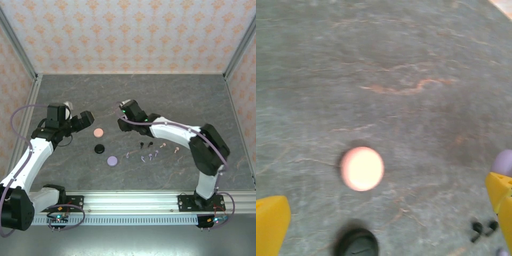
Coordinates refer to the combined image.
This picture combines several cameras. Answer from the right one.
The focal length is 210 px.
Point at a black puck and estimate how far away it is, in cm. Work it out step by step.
Location: (356, 243)
Opposite edges: (337, 241), (377, 241)
Size in the image = 377 - 337 = 40 px
Actual size ≈ 4.3 cm
Distance from the camera = focal length * actual size / size in the image = 210 * 4.3 / 40 = 22.6 cm
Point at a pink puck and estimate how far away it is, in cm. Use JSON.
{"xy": [361, 168], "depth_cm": 23.2}
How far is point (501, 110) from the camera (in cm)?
43.0
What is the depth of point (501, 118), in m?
0.427
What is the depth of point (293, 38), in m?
0.231
